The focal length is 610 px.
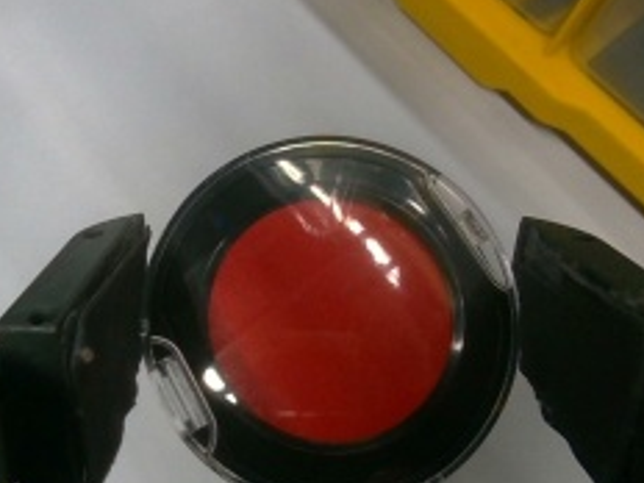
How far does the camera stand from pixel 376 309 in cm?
8.4

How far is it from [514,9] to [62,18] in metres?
0.172

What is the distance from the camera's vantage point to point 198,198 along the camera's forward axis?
0.286 feet

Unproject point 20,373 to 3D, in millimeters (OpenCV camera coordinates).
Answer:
(-32, 14, 63)

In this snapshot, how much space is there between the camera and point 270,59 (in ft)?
0.758

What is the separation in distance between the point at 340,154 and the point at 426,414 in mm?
38

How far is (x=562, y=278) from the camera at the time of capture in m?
0.083

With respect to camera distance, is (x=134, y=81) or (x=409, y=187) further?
(x=134, y=81)

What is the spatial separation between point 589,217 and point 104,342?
0.623 feet

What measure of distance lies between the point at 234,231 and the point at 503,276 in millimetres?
38

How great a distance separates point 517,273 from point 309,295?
0.033 m

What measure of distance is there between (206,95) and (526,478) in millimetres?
167

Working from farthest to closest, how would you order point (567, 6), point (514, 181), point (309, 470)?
1. point (514, 181)
2. point (567, 6)
3. point (309, 470)

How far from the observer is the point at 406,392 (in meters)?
0.081

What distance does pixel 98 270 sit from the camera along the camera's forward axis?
0.244ft

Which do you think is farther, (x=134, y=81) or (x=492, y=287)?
(x=134, y=81)

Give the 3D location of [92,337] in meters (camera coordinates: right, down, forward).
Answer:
(-0.027, 0.011, 0.068)

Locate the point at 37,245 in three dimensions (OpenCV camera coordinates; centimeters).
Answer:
(-9.7, 0.1, 19.9)

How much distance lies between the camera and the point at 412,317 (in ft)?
0.275

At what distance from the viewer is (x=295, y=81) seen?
228mm

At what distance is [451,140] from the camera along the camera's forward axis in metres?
0.224

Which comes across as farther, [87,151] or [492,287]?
[87,151]

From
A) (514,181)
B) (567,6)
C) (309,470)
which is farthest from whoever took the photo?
(514,181)
